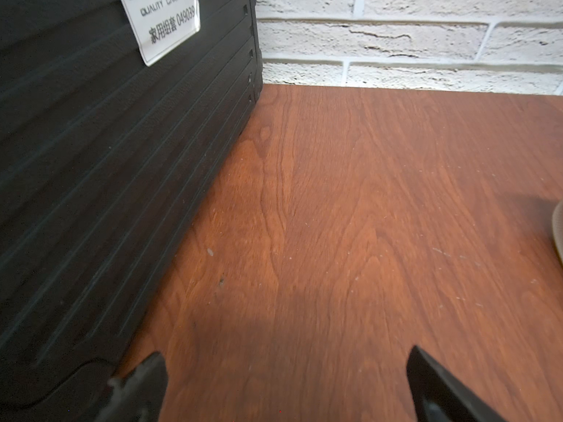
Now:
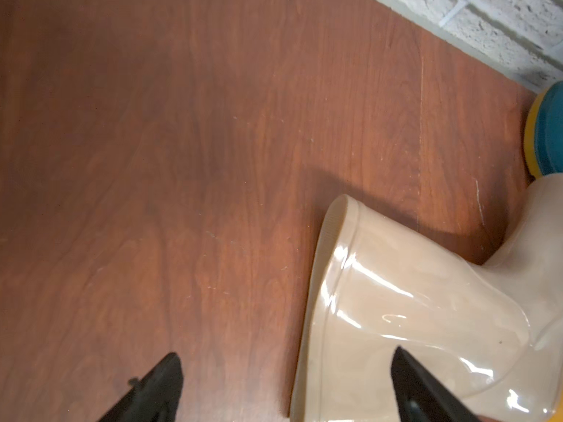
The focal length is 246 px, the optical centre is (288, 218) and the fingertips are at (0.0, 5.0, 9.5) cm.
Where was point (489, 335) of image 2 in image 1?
out of view
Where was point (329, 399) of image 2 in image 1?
out of view
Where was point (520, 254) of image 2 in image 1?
out of view
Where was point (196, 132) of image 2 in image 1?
[395, 183]
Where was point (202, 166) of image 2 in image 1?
[408, 202]
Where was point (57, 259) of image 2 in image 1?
[325, 271]
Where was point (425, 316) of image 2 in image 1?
out of view
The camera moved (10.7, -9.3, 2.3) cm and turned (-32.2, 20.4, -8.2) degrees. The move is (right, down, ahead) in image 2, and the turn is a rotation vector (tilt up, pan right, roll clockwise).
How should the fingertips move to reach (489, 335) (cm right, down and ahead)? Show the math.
Same point in image 1: out of view, so can't triangulate
Depth ≈ 20.4 cm
Right of the camera ≈ 16.8 cm
Down from the camera ≈ 9.1 cm
Offset = (right, down, depth) - fingertips = (16.8, 9.1, 20.4) - (0.0, 5.0, 9.5) = (16.8, 4.1, 10.9) cm
Between the fingers? no
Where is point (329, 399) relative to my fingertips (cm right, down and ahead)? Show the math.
Same point in image 1: out of view, so can't triangulate
Depth ≈ 18.6 cm
Right of the camera ≈ 3.1 cm
Down from the camera ≈ 12.8 cm
Offset = (right, down, depth) - fingertips = (3.1, 12.8, 18.6) - (0.0, 5.0, 9.5) = (3.1, 7.8, 9.1) cm
Between the fingers? no
